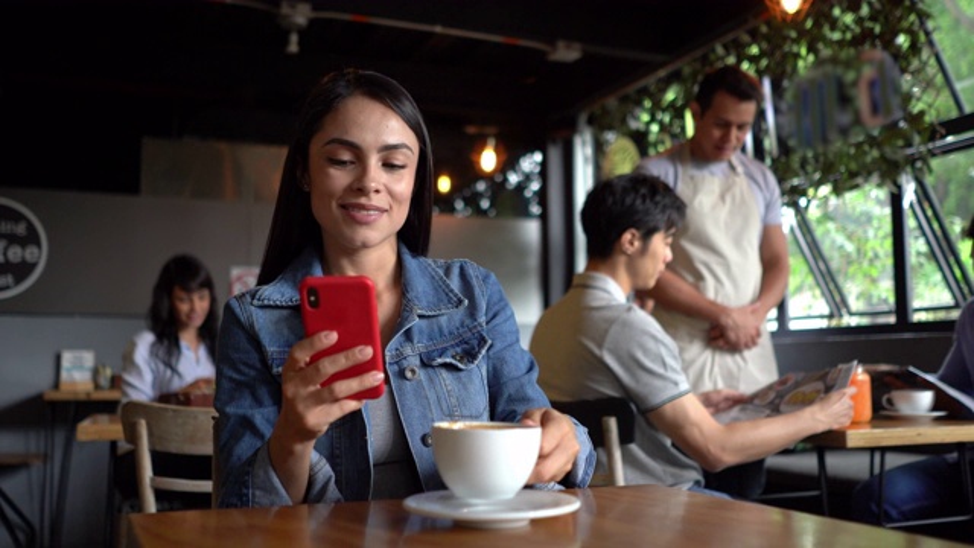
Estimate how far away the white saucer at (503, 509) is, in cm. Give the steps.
Endpoints: (403, 508), (581, 505)
Actual size: about 17.4 cm
Size in the image = sqrt((581 - 403)^2 + (508 - 505)^2) = 178 px
Focal length: about 1020 px
Depth = focal length * actual size / size in the image = 1020 * 17.4 / 178 = 99.7 cm
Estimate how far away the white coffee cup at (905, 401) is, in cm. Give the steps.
Endpoints: (881, 400), (934, 402)
Actual size: about 14.5 cm
Size in the image = sqrt((934 - 881)^2 + (402 - 400)^2) = 53 px
Depth = focal length * actual size / size in the image = 1020 * 14.5 / 53 = 279.1 cm
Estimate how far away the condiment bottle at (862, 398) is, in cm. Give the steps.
Endpoints: (860, 364), (862, 424)
Actual size: about 15.8 cm
Size in the image = sqrt((862 - 860)^2 + (424 - 364)^2) = 60 px
Depth = focal length * actual size / size in the image = 1020 * 15.8 / 60 = 268.6 cm
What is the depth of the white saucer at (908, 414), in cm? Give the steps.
Endpoints: (878, 414), (946, 415)
Actual size: about 18.6 cm
Size in the image = sqrt((946 - 878)^2 + (415 - 414)^2) = 68 px
Depth = focal length * actual size / size in the image = 1020 * 18.6 / 68 = 279.0 cm
